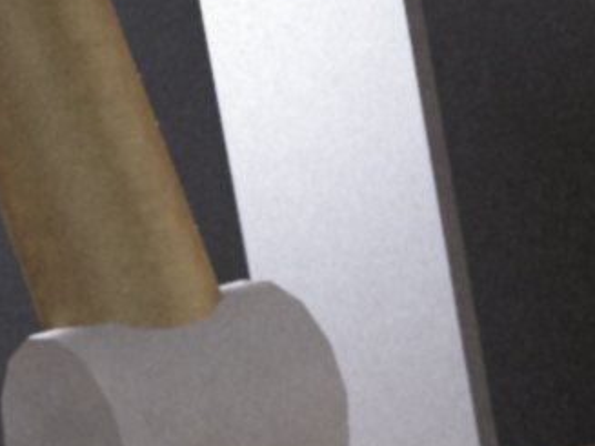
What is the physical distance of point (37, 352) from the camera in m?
0.647

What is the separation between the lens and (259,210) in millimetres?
2998

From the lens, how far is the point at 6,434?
2.223ft

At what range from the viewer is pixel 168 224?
66.4 centimetres

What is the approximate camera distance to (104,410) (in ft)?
2.027

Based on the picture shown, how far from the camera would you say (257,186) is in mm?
2994

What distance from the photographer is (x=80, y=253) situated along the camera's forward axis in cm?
65.4
